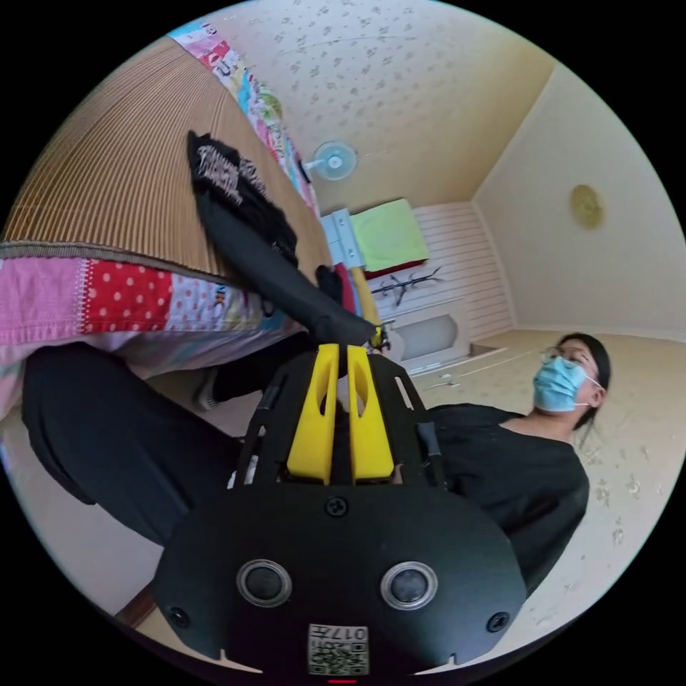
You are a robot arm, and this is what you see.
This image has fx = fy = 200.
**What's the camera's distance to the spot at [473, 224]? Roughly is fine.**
About 250 cm.

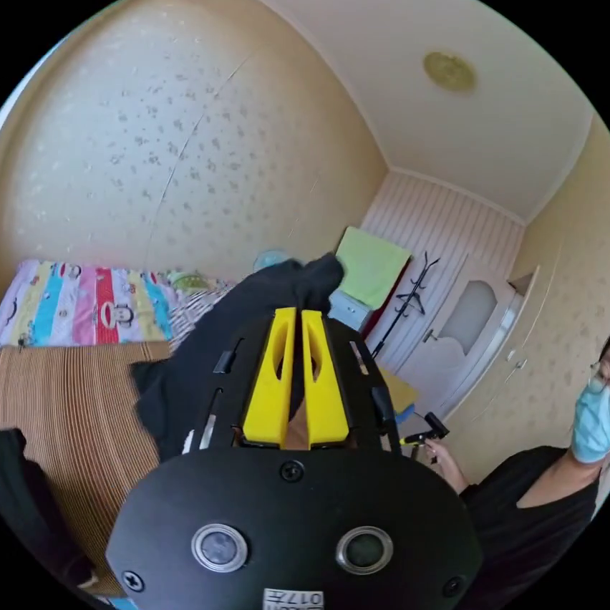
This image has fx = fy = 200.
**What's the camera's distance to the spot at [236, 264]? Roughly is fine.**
About 179 cm.

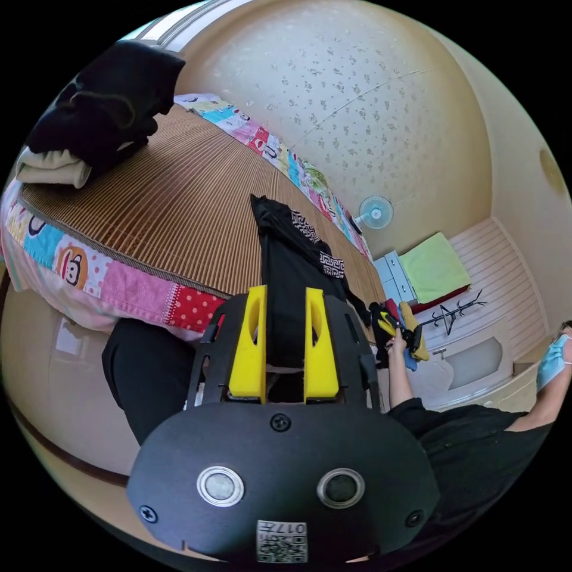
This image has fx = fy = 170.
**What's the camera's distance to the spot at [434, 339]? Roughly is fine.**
About 177 cm.

